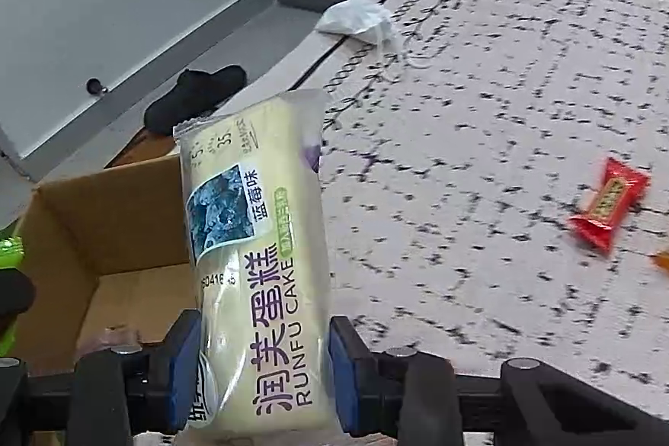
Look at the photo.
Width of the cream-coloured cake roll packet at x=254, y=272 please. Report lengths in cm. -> The cream-coloured cake roll packet at x=254, y=272 is approximately 3.7 centimeters in width.
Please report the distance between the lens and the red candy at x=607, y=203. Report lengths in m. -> From the viewpoint of this photo, the red candy at x=607, y=203 is 0.317 meters away.
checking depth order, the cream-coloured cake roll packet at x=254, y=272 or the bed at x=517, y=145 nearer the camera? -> Of the cream-coloured cake roll packet at x=254, y=272 and the bed at x=517, y=145, the camera is closer to the cream-coloured cake roll packet.
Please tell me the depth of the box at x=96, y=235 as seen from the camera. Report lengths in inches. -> Along the camera's viewing axis, the box at x=96, y=235 is 15.9 inches out.
